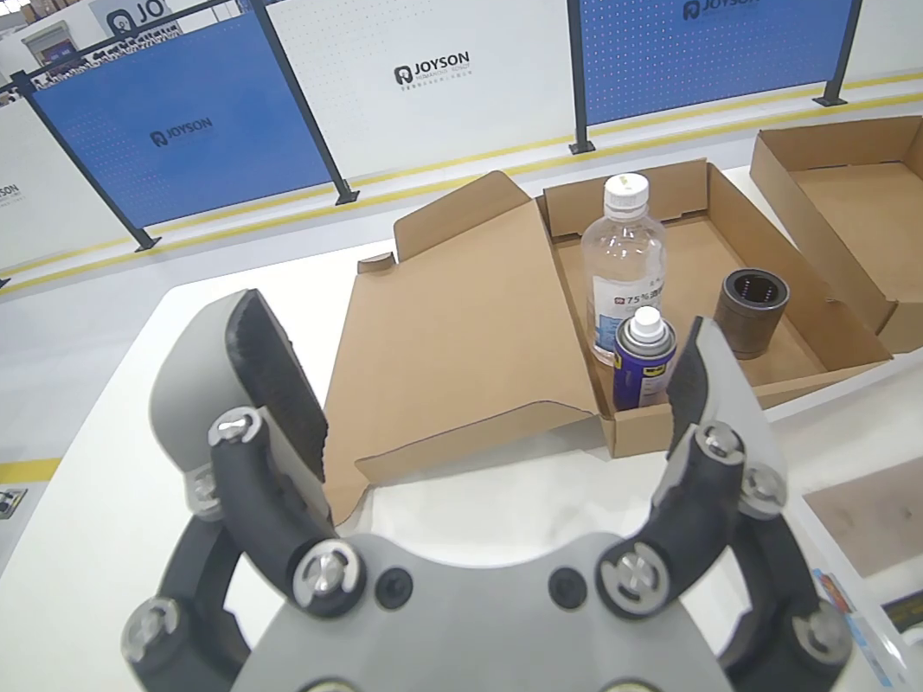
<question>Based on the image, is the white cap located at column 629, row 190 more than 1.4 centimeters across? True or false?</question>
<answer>true</answer>
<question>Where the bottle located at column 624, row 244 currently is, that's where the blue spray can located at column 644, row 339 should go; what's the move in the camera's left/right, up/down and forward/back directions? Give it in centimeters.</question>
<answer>0.9 centimeters to the left, then 6.9 centimeters up, then 1.4 centimeters forward</answer>
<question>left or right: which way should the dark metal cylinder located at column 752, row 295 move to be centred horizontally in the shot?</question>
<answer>left</answer>
